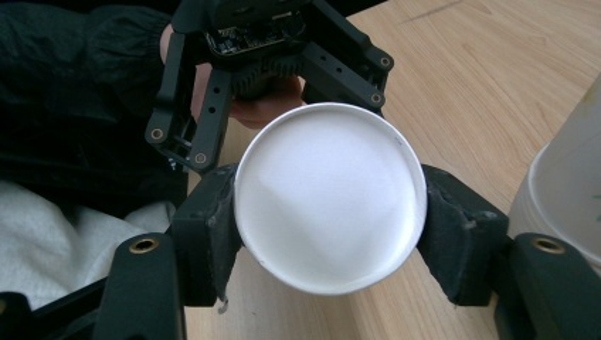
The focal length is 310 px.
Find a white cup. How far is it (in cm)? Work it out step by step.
Position in the image: (330, 191)
Edge pixels: (234, 199), (425, 199)
Span in pixels = 425 - 234 = 191 px
Real span ≈ 5.1 cm
Distance from the camera = focal length * real span / span in pixels = 310 * 5.1 / 191 = 8.3 cm
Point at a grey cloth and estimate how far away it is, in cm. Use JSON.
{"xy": [57, 245], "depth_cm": 25.1}
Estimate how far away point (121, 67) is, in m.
0.237
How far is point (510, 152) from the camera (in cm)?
25.3
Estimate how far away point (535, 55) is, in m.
0.308
